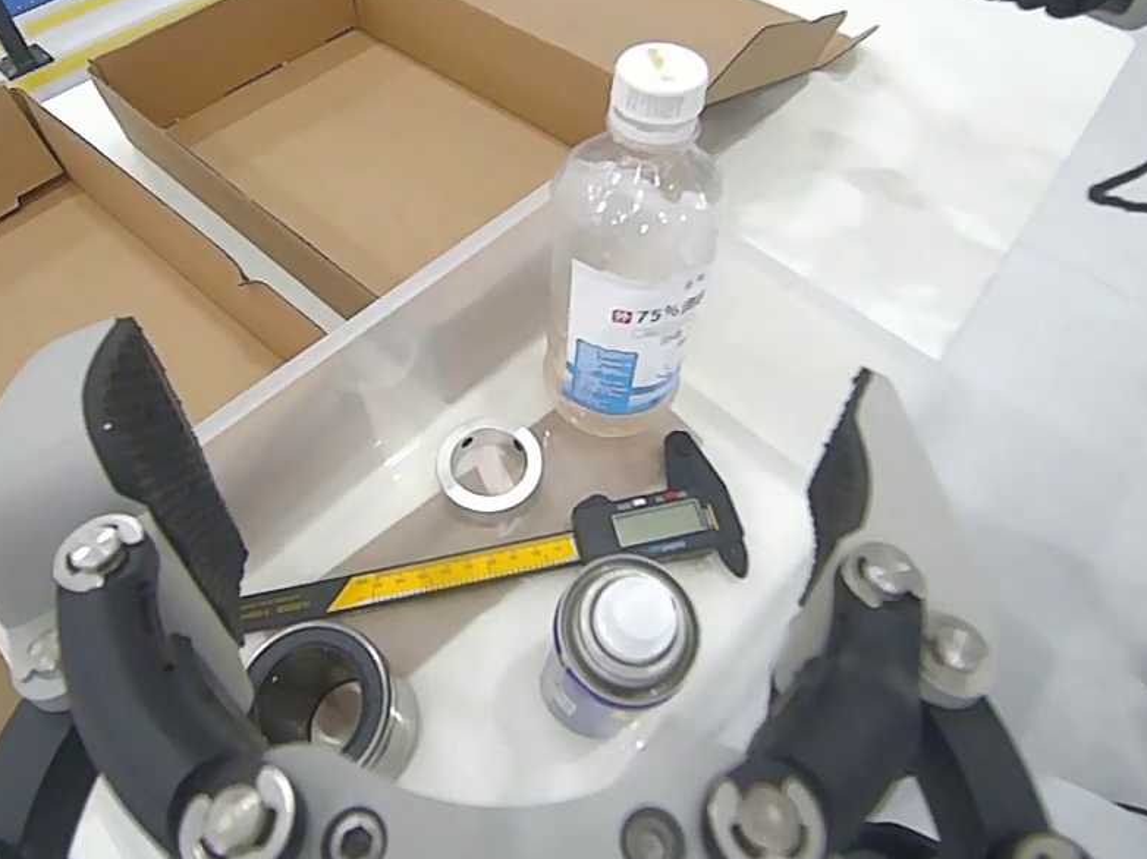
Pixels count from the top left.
On a crowded shelf, which would be harder to squeeze into a gap, the white cap located at [659, 87] or the bottle located at [632, 200]?
Answer: The bottle
Photographed from the same distance, which would take up more pixels in the image, the white cap located at [659, 87] or the bottle located at [632, 200]?
Answer: The bottle
